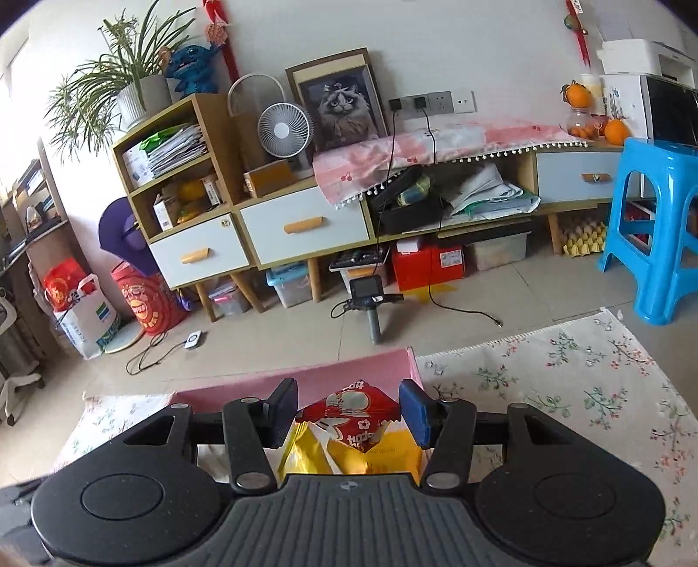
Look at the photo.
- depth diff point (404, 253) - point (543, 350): 71.2 centimeters
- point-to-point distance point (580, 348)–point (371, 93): 102.8 centimeters
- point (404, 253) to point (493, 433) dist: 94.2 centimeters
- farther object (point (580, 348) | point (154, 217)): point (154, 217)
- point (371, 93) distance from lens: 92.6 centimeters
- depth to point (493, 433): 8.4 centimeters
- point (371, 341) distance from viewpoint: 88.8 centimeters
